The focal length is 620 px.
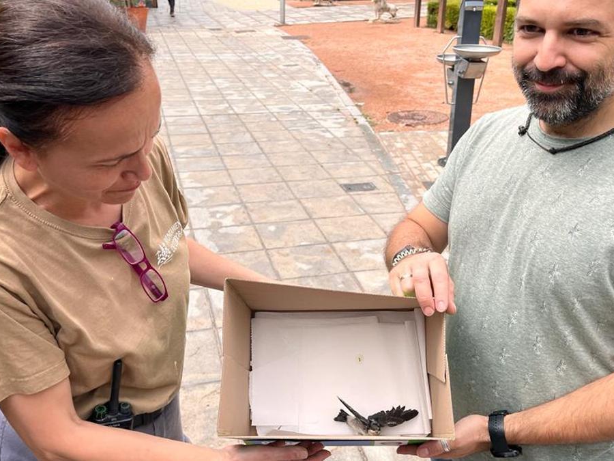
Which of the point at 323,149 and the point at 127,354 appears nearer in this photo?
the point at 127,354

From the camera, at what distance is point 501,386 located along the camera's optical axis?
1.48m

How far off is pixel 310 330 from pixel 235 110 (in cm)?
744

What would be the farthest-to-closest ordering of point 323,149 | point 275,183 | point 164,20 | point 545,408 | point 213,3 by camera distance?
1. point 213,3
2. point 164,20
3. point 323,149
4. point 275,183
5. point 545,408

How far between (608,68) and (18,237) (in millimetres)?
1226

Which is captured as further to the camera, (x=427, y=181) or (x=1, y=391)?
(x=427, y=181)

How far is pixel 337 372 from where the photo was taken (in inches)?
56.0

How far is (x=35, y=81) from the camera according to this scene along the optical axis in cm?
103

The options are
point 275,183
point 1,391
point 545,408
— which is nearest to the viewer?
point 1,391

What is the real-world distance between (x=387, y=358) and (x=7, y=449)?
0.88 m

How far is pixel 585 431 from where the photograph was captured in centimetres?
127

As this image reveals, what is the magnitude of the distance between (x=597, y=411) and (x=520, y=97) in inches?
363

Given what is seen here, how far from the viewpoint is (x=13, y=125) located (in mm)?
1078

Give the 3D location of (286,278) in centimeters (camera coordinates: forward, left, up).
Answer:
(417, 14, -32)

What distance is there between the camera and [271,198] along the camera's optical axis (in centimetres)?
553

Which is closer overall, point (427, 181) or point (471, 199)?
point (471, 199)

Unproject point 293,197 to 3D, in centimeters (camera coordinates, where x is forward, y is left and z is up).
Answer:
(556, 12, 30)

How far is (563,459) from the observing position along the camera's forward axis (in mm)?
1420

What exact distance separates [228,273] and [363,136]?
586 centimetres

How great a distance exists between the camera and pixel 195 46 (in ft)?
47.8

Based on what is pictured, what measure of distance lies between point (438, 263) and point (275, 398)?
1.61 ft

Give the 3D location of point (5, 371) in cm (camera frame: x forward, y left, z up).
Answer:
(111, 54, -25)

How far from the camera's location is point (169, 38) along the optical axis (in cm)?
1597
